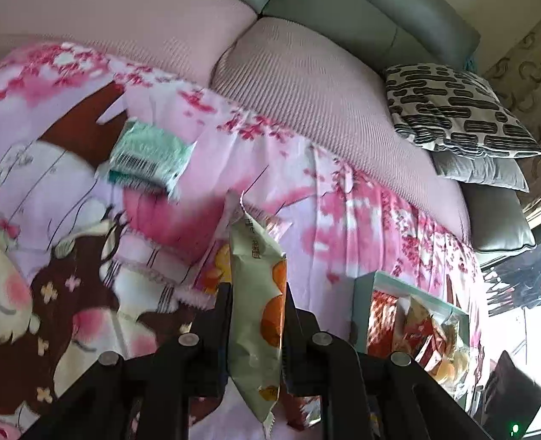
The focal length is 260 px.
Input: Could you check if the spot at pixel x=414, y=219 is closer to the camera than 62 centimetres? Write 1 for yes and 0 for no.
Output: 1
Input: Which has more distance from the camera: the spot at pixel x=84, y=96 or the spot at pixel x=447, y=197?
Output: I think the spot at pixel x=447, y=197.
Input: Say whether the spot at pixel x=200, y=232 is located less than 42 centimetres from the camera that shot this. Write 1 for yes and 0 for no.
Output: 1
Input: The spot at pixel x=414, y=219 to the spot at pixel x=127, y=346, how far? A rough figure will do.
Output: Straight line: 45 centimetres.
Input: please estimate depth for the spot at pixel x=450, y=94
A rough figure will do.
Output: Estimated at 46 centimetres.
